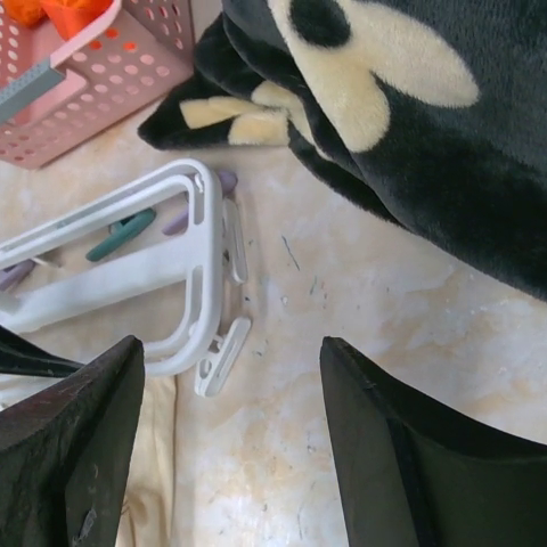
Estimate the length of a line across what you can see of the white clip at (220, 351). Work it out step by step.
Physical size ≈ 5.1 cm
Endpoints: (199, 395), (237, 318)
Apparent size = sqrt((237 - 199)^2 + (395 - 318)^2) = 86 px
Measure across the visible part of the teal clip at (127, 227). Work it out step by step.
Physical size ≈ 5.9 cm
Endpoints: (87, 255), (153, 210)
Apparent size = sqrt((153 - 87)^2 + (255 - 210)^2) = 80 px
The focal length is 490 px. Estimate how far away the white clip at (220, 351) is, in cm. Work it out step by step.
Depth = focal length * physical size / apparent size = 490 * 5.1 / 86 = 29.1 cm
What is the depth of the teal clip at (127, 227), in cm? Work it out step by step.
Depth = focal length * physical size / apparent size = 490 * 5.9 / 80 = 36.1 cm
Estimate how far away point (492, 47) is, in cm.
13.5
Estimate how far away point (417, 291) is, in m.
0.249
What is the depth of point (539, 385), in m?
0.213
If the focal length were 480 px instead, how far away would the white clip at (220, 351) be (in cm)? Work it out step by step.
Depth = focal length * physical size / apparent size = 480 * 5.1 / 86 = 28.5 cm
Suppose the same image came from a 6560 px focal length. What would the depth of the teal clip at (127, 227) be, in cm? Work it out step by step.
Depth = focal length * physical size / apparent size = 6560 * 5.9 / 80 = 483.8 cm
